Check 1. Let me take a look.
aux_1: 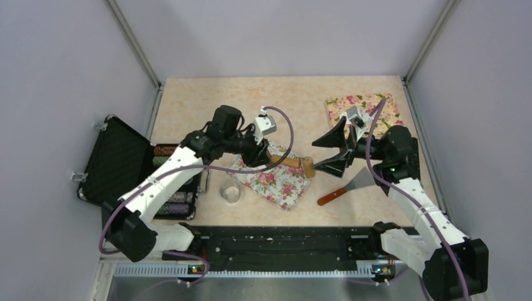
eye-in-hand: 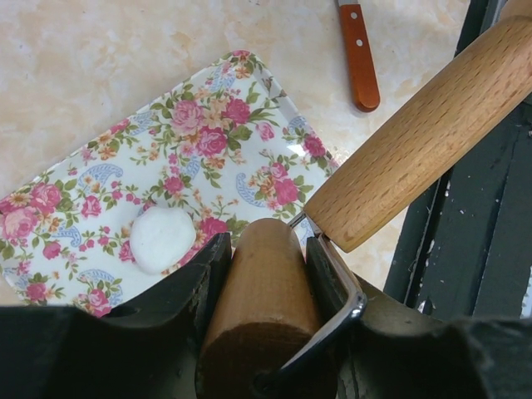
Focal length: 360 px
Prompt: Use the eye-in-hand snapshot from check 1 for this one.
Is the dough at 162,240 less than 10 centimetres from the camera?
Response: no

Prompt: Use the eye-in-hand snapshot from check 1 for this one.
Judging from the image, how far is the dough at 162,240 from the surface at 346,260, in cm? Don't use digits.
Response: eighteen centimetres

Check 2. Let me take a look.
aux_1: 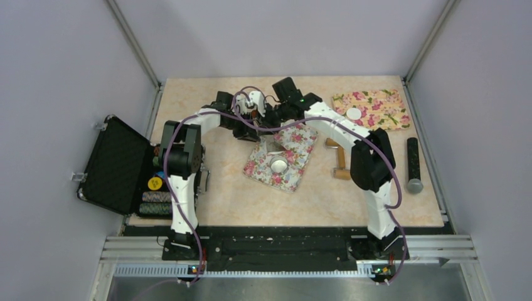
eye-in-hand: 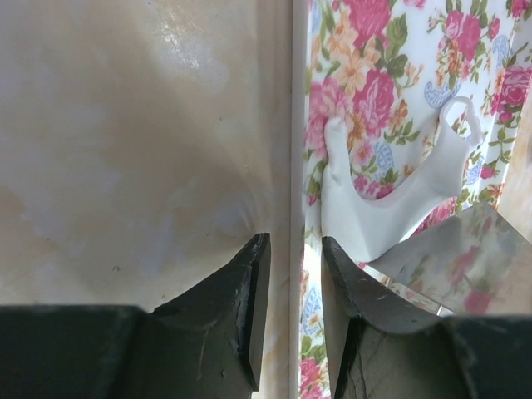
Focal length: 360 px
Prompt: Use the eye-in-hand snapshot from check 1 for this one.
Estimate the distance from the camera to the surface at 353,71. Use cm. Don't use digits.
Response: thirty-six centimetres

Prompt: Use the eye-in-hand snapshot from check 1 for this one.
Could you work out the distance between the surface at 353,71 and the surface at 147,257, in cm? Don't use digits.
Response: twenty-seven centimetres

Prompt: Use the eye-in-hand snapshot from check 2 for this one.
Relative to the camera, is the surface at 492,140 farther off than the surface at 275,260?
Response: yes

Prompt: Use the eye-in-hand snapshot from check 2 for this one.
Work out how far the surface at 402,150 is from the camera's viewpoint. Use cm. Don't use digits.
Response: nineteen centimetres

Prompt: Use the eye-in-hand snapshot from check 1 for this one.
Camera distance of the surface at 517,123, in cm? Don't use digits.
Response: forty centimetres

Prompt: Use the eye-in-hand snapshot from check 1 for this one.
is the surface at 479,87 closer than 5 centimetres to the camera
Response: no

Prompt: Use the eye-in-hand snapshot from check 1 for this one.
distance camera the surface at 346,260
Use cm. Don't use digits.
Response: thirty-six centimetres

